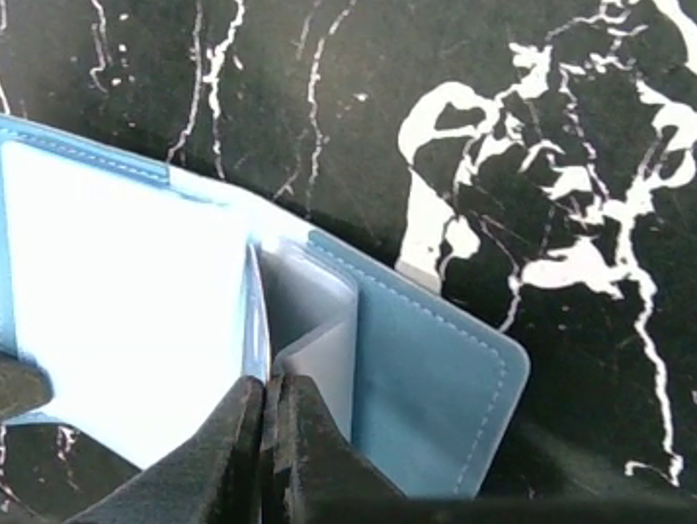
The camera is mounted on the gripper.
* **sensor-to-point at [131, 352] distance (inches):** 8
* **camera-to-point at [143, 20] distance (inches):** 7
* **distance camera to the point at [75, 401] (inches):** 9
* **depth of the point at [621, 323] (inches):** 6
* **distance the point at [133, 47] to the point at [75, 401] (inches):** 4
